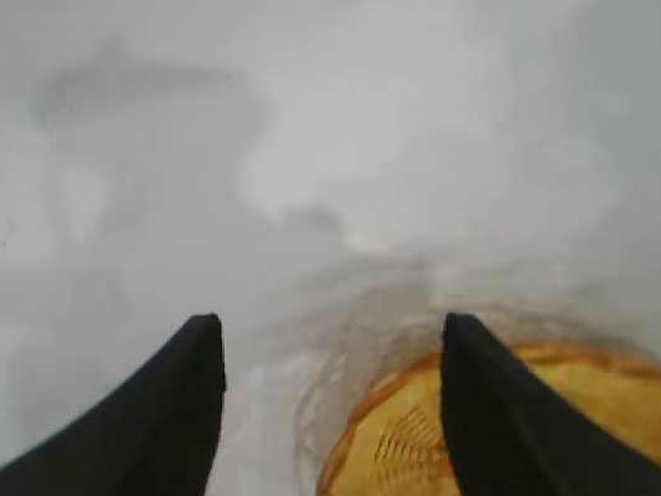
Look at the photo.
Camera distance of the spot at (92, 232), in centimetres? 23.6 centimetres
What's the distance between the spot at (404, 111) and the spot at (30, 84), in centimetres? 13.5 centimetres
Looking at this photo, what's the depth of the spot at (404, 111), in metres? 0.244 metres
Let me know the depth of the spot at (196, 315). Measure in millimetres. 117 millimetres
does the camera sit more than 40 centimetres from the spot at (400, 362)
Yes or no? no
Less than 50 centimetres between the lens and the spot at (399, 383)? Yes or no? yes
